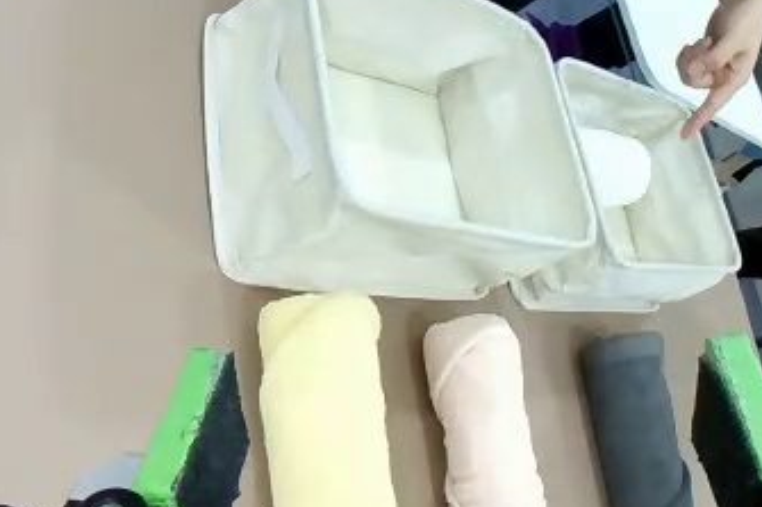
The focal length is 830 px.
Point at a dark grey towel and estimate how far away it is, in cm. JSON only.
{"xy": [644, 471], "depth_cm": 70.9}
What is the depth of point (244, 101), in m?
0.57
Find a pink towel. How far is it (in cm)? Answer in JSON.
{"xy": [471, 353], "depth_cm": 60.2}
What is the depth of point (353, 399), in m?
0.50
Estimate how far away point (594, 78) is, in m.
0.86
